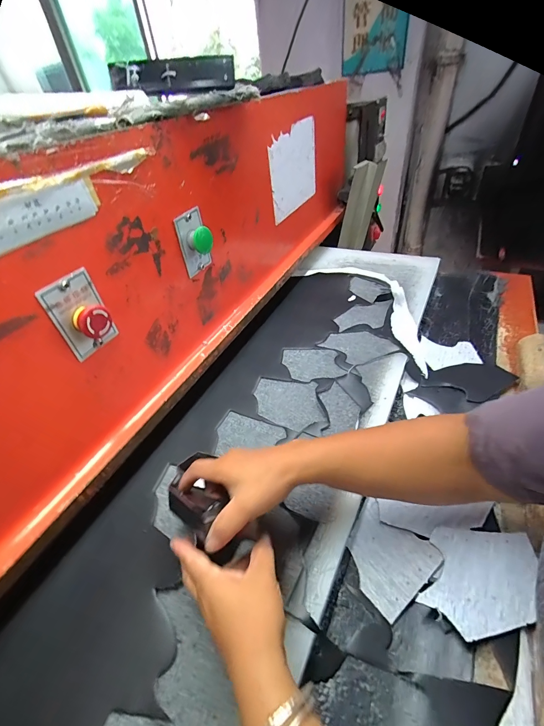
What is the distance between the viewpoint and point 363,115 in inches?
34.53

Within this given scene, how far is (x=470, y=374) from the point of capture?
578 mm

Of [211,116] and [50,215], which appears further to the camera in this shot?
[211,116]

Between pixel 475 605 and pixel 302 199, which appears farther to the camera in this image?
pixel 302 199

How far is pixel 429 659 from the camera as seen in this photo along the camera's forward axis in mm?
322

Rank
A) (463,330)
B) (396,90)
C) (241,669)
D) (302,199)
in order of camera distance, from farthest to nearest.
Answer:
(396,90) > (302,199) > (463,330) > (241,669)

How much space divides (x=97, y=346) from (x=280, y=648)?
0.356 metres

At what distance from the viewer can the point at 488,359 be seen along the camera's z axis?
0.594 meters

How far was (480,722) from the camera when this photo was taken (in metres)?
0.279

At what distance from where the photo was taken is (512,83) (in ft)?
5.163

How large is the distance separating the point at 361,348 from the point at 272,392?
20.2 centimetres

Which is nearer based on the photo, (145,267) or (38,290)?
(38,290)

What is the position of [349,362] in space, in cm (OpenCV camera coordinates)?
(14.6, -0.1, 61.6)

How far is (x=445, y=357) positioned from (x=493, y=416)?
1.169ft

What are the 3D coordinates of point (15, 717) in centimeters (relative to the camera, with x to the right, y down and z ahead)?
(-24.0, 33.2, 30.5)

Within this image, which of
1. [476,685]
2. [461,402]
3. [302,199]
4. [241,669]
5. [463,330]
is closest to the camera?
[241,669]

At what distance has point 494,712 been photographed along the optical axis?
0.282m

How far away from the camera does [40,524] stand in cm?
36.8

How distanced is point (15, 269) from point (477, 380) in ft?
2.158

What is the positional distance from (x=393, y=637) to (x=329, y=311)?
0.578 m

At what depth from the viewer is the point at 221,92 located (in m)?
0.442

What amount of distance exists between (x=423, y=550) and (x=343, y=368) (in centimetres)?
31.0

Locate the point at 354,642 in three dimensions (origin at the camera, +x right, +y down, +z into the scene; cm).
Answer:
(8.8, 29.5, 34.4)
